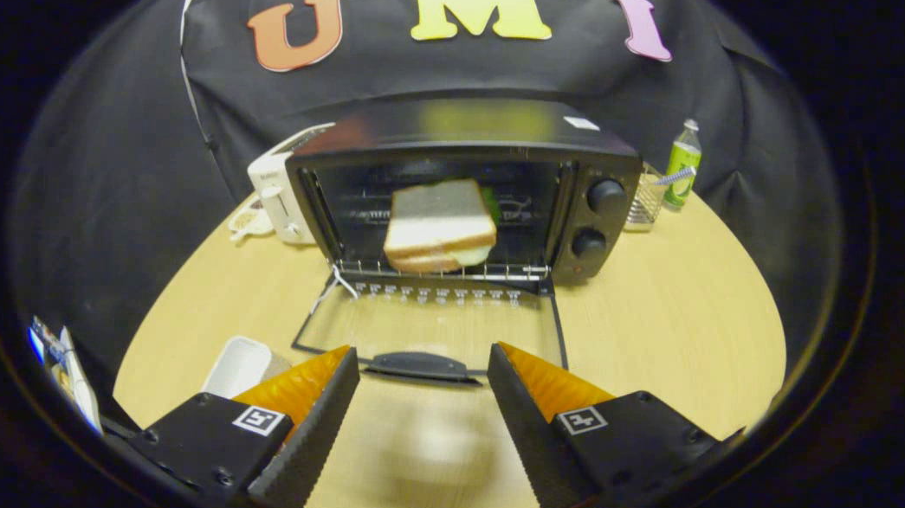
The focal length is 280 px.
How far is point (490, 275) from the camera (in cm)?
29.3
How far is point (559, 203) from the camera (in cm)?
23.1
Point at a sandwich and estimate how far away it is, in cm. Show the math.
Location: (440, 240)
Edges: (386, 236), (491, 219)
Size in the image = sqrt((491 - 386)^2 + (236 - 219)^2) = 106 px
Actual size ≈ 9.4 cm
Depth = focal length * actual size / size in the image = 280 * 9.4 / 106 = 24.8 cm
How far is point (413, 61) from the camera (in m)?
0.522
